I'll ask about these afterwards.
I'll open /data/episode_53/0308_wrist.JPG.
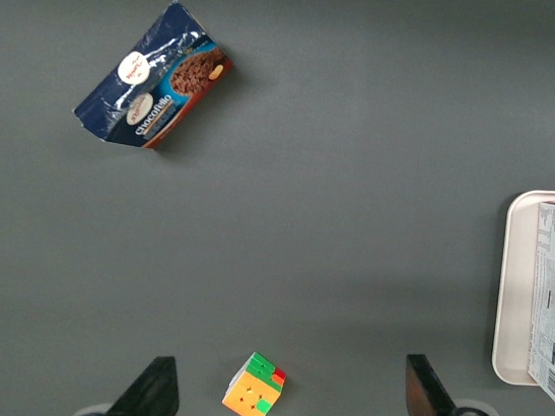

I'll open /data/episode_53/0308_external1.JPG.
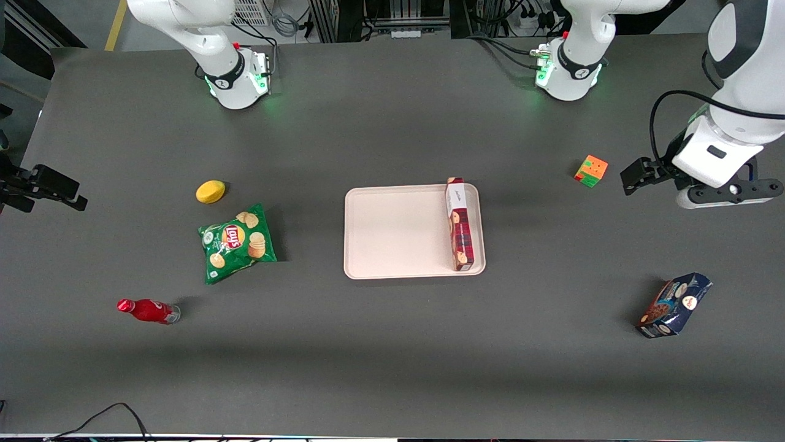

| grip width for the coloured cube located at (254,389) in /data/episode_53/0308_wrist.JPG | 0.06 m |
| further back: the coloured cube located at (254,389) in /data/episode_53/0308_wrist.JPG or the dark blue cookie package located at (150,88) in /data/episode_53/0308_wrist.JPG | the coloured cube |
